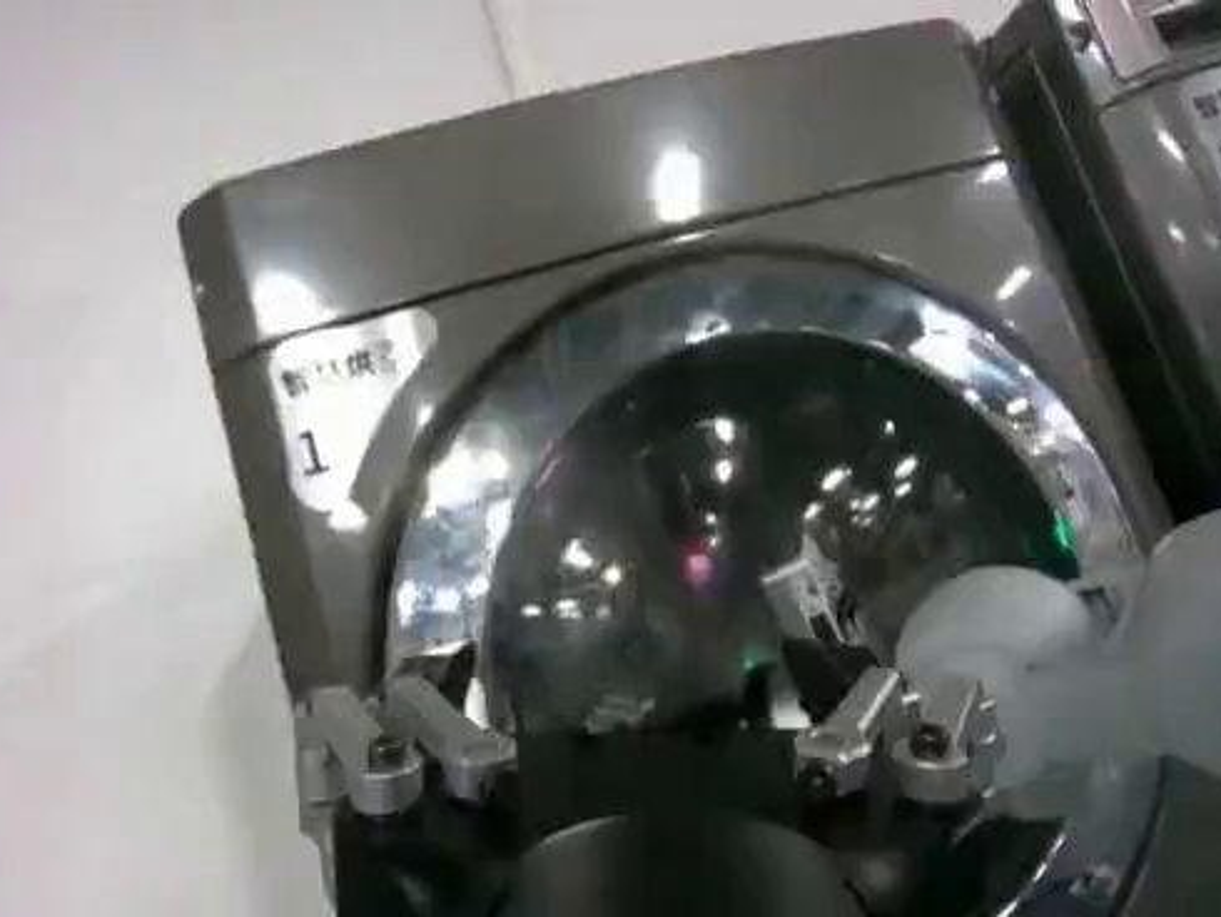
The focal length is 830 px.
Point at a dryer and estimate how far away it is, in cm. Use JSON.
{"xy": [661, 382], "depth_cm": 57.7}
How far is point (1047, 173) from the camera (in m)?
0.755
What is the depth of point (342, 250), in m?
0.581
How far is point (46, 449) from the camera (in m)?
1.179
